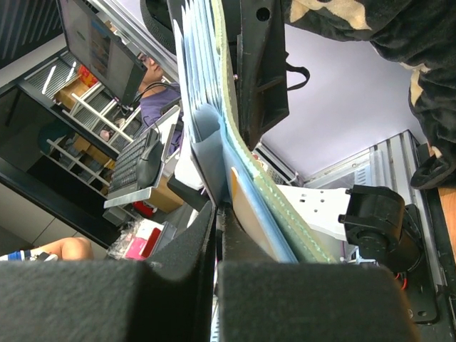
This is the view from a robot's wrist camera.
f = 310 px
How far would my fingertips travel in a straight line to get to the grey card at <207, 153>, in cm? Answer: That's about 4.0 cm.
